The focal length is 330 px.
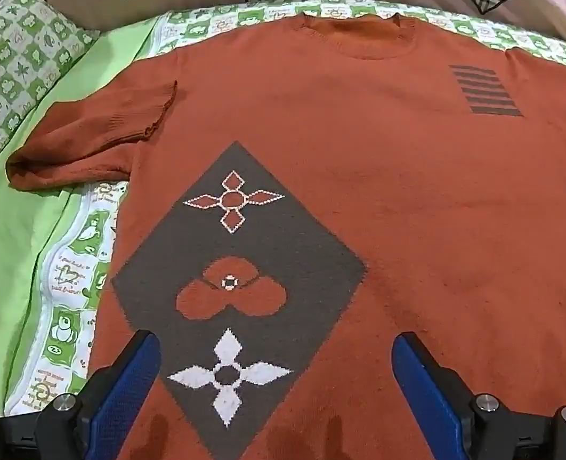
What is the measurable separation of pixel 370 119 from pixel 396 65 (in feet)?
0.366

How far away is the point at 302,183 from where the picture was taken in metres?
0.258

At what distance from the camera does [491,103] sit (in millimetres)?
303

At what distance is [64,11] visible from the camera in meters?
0.411

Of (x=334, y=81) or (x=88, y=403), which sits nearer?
(x=88, y=403)

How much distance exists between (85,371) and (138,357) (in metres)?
0.142

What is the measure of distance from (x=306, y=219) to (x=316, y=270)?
1.64 inches

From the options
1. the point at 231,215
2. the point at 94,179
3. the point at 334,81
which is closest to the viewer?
the point at 231,215

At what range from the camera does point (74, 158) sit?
11.83 inches

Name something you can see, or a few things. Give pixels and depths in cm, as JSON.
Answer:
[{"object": "grey diamond panel", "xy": [237, 297], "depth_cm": 20.9}, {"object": "rust-orange knitted sweater", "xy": [388, 217], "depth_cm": 23.7}]

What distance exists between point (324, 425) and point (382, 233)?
0.448 ft

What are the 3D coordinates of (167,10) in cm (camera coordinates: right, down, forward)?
(-19.3, -37.6, 44.7)

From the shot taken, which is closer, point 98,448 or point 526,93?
point 98,448

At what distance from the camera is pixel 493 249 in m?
0.217

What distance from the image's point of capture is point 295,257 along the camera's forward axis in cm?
22.4

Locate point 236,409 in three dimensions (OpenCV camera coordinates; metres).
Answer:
(-0.027, 0.103, 0.169)

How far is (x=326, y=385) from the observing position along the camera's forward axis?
0.174 m

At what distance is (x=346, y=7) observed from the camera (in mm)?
399
